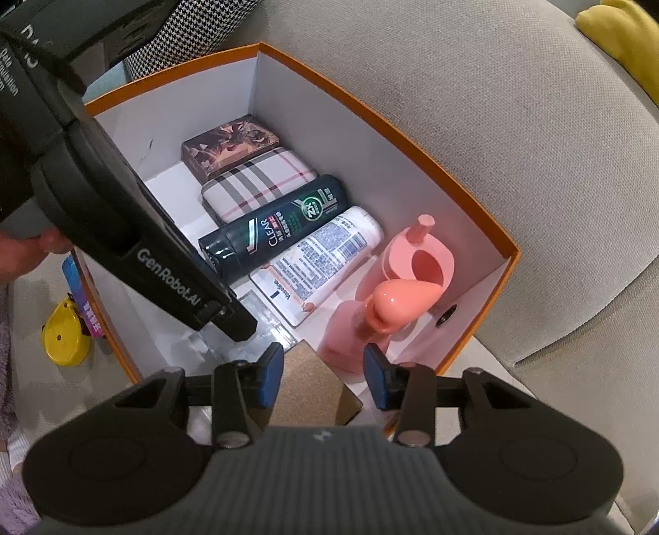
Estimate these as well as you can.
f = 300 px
Work out which of point (226, 226) and point (195, 489) is closer to the camera.
[A] point (195, 489) [B] point (226, 226)
Answer: A
Let me know the depth of the beige sofa cushion at (514, 164).
[A] 8.2 inches [B] 3.9 inches [C] 17.3 inches
Answer: A
Work out how far the brown cardboard cube at (309, 382) is from the camera's viewpoint.
[A] 15.6 inches [B] 7.2 inches
Answer: B
From this vantage point, how far off is point (171, 114)?
[A] 4.9 inches [B] 9.1 inches
Answer: B
Work out how far point (477, 227) is from the camera's viewpoint.
[A] 3.9 inches [B] 7.5 inches [C] 14.5 inches [D] 28.0 inches
Answer: B
Looking at this photo, what's the depth of point (247, 260)?
[A] 9.2 inches [B] 13.1 inches [C] 18.5 inches
Answer: A
